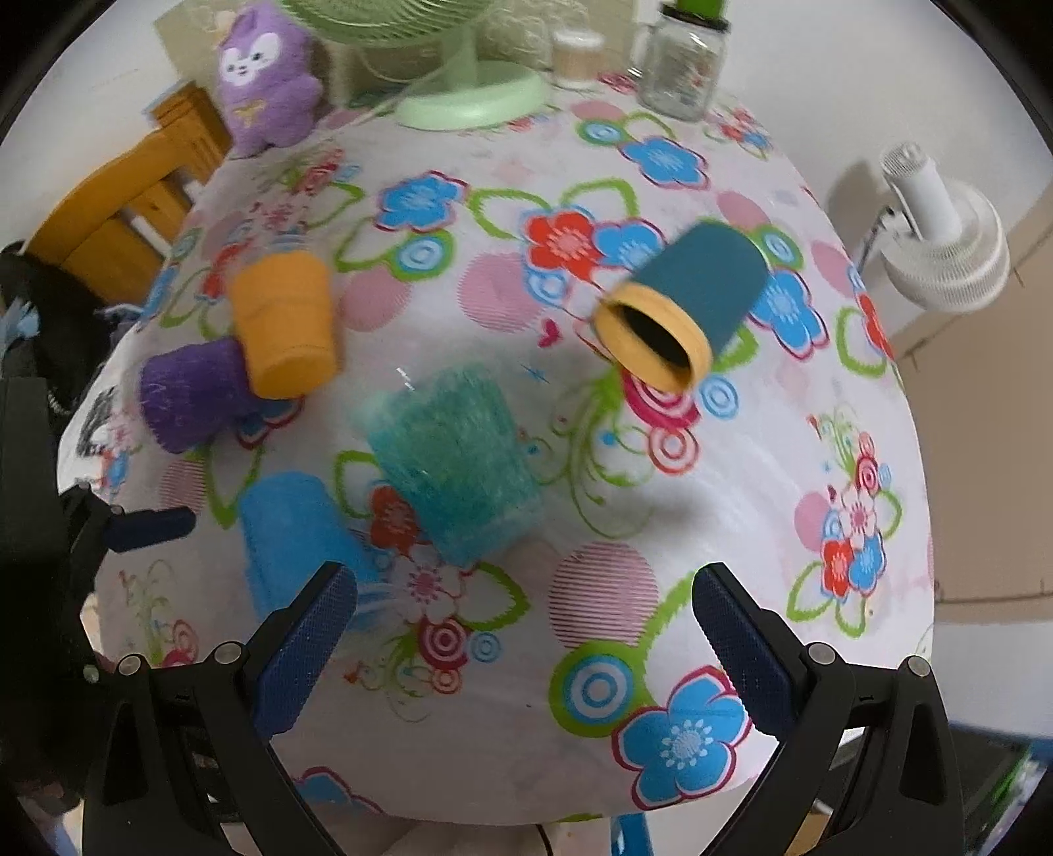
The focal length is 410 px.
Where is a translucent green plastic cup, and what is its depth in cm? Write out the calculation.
Location: (455, 468)
Edge pixels: (399, 493), (519, 439)
Size in pixels = √((519 - 399)² + (493 - 439)²) = 132 px
True size ≈ 5.5 cm
Depth = focal length · true size / size in pixels = 410 · 5.5 / 132 = 17.1 cm
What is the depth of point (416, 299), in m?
0.244
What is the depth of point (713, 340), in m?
0.179
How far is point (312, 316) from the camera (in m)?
0.198
